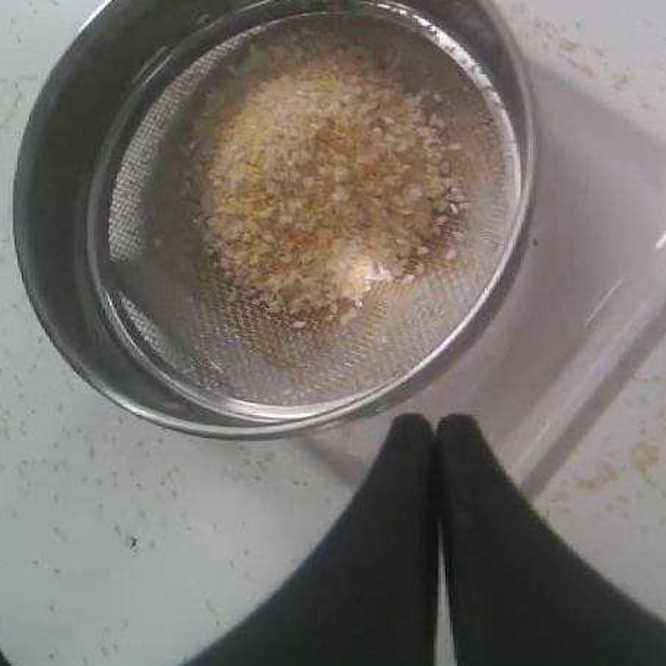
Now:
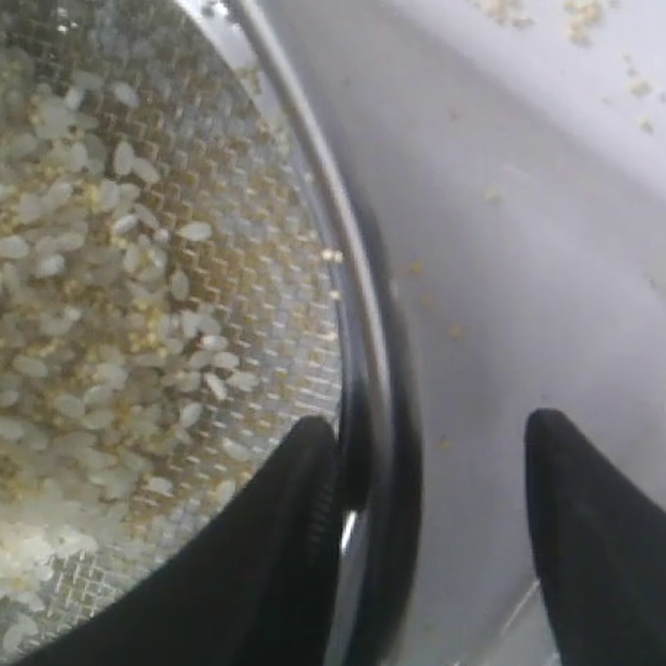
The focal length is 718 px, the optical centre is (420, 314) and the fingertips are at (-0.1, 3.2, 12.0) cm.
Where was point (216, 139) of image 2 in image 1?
[468, 120]
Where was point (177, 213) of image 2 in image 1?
[449, 140]
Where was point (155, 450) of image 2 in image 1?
[424, 234]
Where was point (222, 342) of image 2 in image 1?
[459, 190]
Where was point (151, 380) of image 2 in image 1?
[428, 203]
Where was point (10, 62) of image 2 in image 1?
[398, 84]
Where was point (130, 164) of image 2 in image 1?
[435, 121]
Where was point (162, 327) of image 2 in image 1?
[437, 181]
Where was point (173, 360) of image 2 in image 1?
[438, 195]
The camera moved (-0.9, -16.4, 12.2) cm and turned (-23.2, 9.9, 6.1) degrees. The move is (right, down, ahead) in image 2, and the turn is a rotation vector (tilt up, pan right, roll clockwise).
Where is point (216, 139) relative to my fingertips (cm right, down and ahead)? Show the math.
Match in image 1: (468, 120)
Lens distortion: small
With the camera's turn undone = (468, 120) rotated by (23.2, -9.9, -6.1) degrees = (294, -254)
Shift in y = -254 - 139 = -393 px
Pixels from centre = -254 - 314 = -568 px
Depth = (focal length · move down - pixels from centre · move ahead) / shift = (718 · (-16.4) - (-568) · 12.2) / (-393) = (-11775.2 - (-6929.6)) / (-393) = -4845.6 / (-393) = 12.3 cm
Right of the camera = (x - centre x) · depth / focal length = (216 - 420) · 12.3 / 718 = -3.5 cm
Down from the camera = (y - centre y) · depth / focal length = (139 - 314) · 12.3 / 718 = -3.0 cm
Offset = (right, down, depth) - fingertips = (-3.5, -3.0, 12.3) - (-0.1, 3.2, 12.0) = (-3.4, -6.2, 0.3) cm
If I closed now, would that point be between the fingertips? no
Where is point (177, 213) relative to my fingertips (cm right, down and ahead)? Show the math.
Match in image 1: (449, 140)
Lens distortion: small
With the camera's turn undone = (449, 140) rotated by (23.2, -9.9, -6.1) degrees = (274, -224)
Shift in y = -224 - 213 = -437 px
Pixels from centre = -224 - 314 = -538 px
Depth = (focal length · move down - pixels from centre · move ahead) / shift = (718 · (-16.4) - (-538) · 12.2) / (-437) = (-11775.2 - (-6563.6)) / (-437) = -5211.6 / (-437) = 11.9 cm
Right of the camera = (x - centre x) · depth / focal length = (177 - 420) · 11.9 / 718 = -4.0 cm
Down from the camera = (y - centre y) · depth / focal length = (213 - 314) · 11.9 / 718 = -1.7 cm
Offset = (right, down, depth) - fingertips = (-4.0, -1.7, 11.9) - (-0.1, 3.2, 12.0) = (-3.9, -4.9, -0.1) cm
If I closed now, would that point be between the fingertips? no
